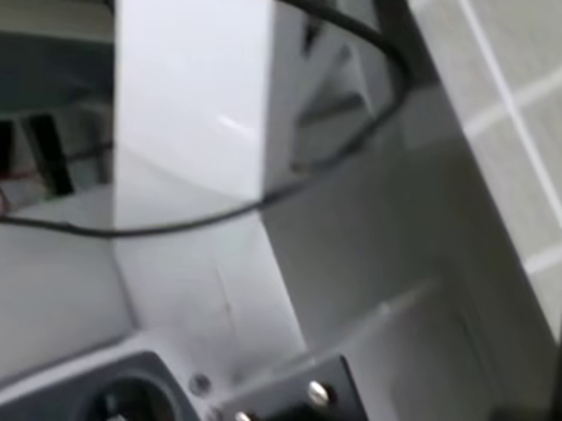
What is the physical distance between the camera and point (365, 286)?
73.6 centimetres

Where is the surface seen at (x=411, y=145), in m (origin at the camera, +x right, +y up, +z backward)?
(0.110, 0.055, -0.812)

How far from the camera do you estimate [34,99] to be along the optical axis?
8.176 feet

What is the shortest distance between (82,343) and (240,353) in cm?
16.5

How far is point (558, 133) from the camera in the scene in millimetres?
385

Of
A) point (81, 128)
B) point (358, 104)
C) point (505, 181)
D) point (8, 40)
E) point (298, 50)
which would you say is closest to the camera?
point (505, 181)

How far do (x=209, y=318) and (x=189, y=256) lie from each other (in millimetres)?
52

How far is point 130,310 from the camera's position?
0.830 meters

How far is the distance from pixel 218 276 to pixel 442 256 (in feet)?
0.626

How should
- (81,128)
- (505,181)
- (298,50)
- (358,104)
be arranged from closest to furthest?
(505,181) < (298,50) < (358,104) < (81,128)

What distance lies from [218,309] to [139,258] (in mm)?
105

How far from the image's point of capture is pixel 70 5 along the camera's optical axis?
2.211 meters

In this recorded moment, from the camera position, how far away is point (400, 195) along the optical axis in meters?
0.788

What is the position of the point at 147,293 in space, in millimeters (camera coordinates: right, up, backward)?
(-115, -72, -803)

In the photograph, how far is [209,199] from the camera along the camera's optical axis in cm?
69.2

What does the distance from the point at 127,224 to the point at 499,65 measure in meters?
0.436

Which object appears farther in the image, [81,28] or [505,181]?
[81,28]

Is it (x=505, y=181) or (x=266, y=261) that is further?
(x=266, y=261)

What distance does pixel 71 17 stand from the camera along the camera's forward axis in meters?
2.227

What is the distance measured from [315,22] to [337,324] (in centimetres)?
22.7

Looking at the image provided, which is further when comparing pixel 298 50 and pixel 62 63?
pixel 62 63

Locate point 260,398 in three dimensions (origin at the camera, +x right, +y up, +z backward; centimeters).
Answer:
(-1.1, -9.6, -47.9)

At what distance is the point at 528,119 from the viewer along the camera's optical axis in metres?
0.396
